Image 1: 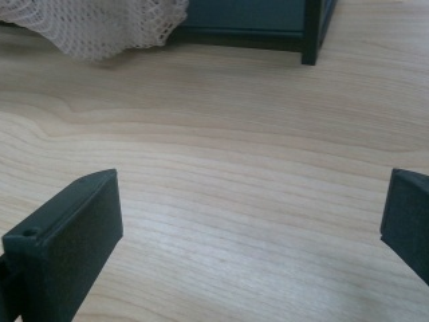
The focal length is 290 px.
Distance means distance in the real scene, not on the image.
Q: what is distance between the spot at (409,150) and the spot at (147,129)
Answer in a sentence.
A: The real-world distance between the spot at (409,150) and the spot at (147,129) is approximately 0.152 m.
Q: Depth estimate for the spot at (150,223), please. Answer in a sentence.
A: In this image, the depth of the spot at (150,223) is roughly 0.151 m.
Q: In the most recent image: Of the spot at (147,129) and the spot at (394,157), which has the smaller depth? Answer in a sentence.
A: Of the spot at (147,129) and the spot at (394,157), the lower depth value goes to the spot at (394,157).
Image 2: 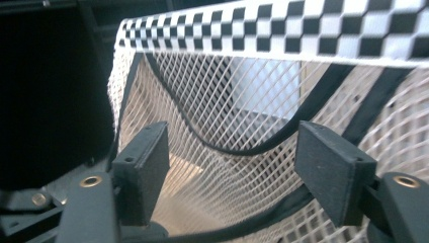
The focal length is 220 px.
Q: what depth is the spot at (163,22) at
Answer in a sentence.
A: The distance from the camera to the spot at (163,22) is 0.160 m.
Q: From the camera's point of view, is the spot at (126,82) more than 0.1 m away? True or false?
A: true
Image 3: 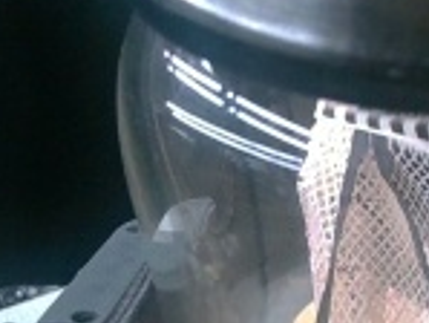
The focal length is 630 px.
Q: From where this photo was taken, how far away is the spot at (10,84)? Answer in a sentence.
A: The distance from the camera to the spot at (10,84) is 1.184 m.
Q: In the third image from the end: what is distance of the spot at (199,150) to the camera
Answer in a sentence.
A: The distance from the camera to the spot at (199,150) comes out to 0.173 m.
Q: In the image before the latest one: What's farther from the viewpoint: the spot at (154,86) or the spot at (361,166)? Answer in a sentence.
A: Measured from the camera, the farther of the spot at (154,86) and the spot at (361,166) is the spot at (154,86).
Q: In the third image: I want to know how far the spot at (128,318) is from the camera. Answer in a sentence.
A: The distance from the camera to the spot at (128,318) comes out to 0.077 m.
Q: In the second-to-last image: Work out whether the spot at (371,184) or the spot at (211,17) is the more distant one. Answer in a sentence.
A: Of the spot at (371,184) and the spot at (211,17), the more remote from the camera is the spot at (211,17).
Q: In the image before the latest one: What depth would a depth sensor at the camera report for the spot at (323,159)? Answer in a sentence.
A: From where the picture was taken, the spot at (323,159) is about 0.076 m away.
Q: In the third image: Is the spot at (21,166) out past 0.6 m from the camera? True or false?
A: true
